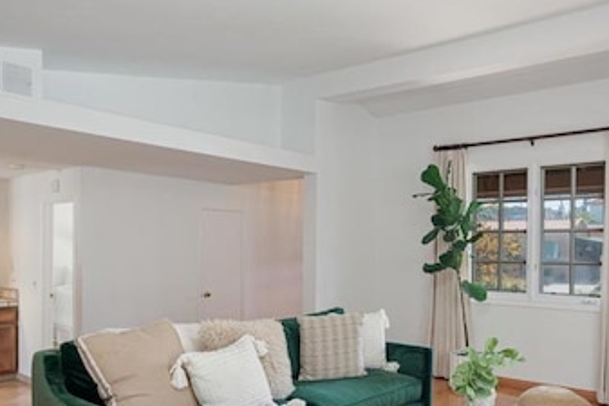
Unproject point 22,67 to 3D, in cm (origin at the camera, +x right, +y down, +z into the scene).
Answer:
(-172, -82, 365)

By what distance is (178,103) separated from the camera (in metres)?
5.03

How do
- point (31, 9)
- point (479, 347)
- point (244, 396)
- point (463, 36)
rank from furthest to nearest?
point (479, 347) > point (463, 36) > point (31, 9) > point (244, 396)

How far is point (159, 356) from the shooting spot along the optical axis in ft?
8.86

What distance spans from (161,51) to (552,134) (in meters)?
3.46

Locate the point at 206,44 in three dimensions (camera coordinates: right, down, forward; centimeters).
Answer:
(-67, -112, 404)

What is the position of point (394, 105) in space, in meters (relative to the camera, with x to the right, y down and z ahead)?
(1.00, -1.03, 5.69)

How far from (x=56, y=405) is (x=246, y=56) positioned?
2.92 meters

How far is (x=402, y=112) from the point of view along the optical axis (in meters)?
5.92

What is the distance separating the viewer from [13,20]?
329 cm

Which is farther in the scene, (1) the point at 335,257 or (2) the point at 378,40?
(1) the point at 335,257

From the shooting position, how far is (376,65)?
4.74 m

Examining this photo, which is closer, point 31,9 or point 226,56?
point 31,9

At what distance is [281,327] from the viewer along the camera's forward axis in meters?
3.34

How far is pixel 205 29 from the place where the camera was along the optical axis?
3.75 m

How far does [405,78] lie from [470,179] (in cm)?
151

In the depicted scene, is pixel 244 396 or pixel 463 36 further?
pixel 463 36

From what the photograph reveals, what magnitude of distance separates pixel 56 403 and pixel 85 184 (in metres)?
3.07

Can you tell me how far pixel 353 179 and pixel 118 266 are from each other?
255 centimetres

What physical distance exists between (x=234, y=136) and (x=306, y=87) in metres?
0.86

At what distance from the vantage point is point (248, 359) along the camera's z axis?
2812mm

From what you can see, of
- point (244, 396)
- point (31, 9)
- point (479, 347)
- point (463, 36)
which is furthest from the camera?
point (479, 347)

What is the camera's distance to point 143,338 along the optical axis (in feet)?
9.04
